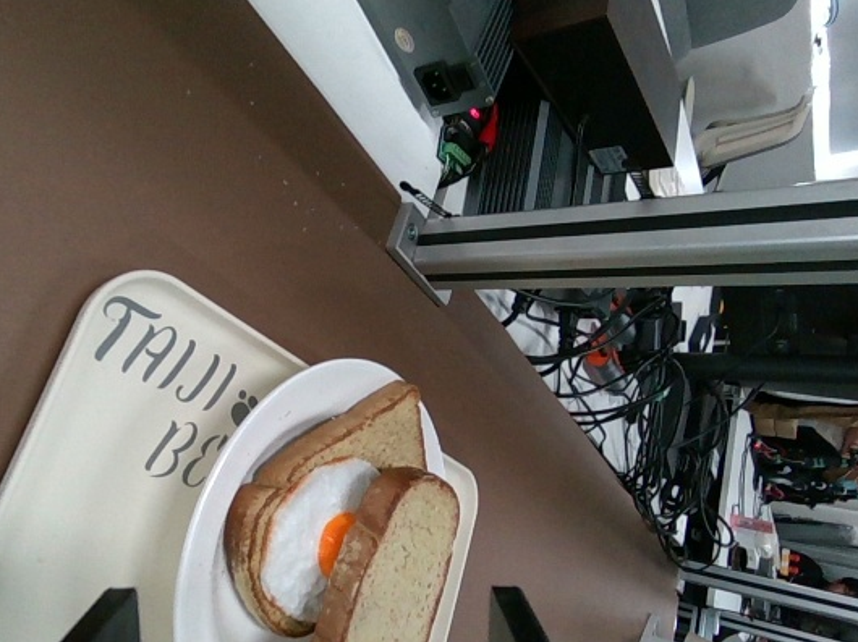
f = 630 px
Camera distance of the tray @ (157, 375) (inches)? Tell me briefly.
The estimated depth of the tray @ (157, 375) from the camera is 11.5 inches.
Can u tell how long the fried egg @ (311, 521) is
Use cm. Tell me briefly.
The longest visible dimension of the fried egg @ (311, 521) is 8.2 centimeters.
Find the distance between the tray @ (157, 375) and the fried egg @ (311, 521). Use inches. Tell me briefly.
As the crow flies, the tray @ (157, 375) to the fried egg @ (311, 521) is 4.3 inches.
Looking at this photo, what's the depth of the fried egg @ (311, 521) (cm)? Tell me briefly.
The z-distance from the camera to the fried egg @ (311, 521) is 32.9 centimeters.
